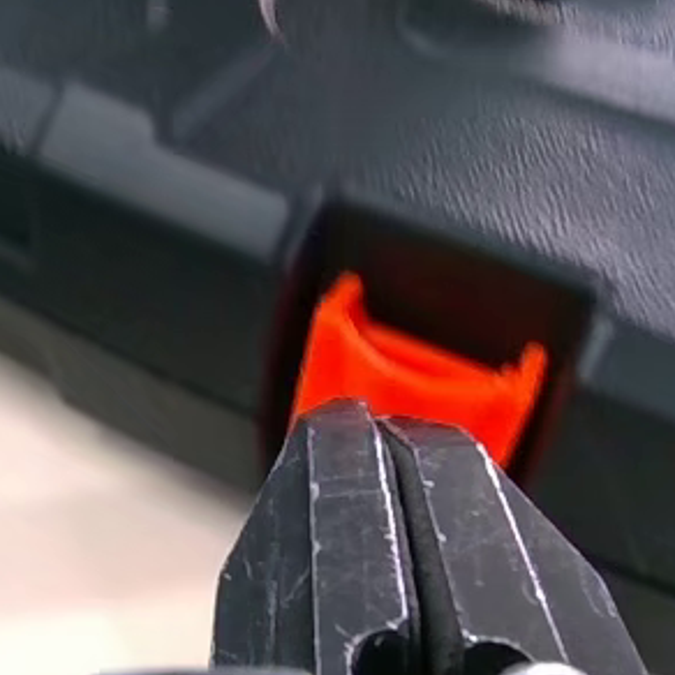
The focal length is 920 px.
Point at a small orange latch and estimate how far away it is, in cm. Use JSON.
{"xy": [359, 357], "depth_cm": 11.7}
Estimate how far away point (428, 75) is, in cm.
14.9
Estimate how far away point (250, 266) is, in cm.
13.3
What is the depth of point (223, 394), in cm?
15.2
